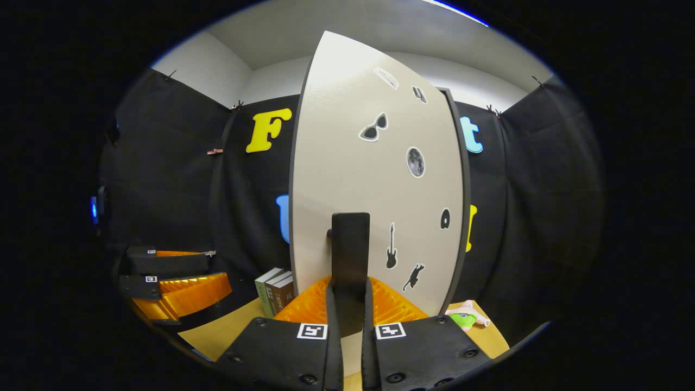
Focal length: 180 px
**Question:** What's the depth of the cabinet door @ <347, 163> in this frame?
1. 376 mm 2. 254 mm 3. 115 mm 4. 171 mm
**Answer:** 4

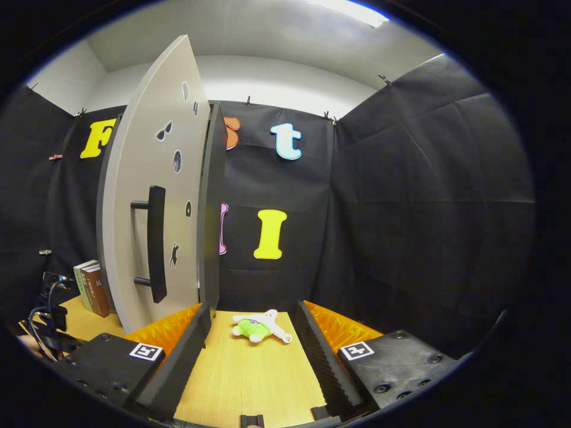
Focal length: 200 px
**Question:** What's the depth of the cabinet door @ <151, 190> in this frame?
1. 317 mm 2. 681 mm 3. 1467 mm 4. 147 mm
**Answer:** 4

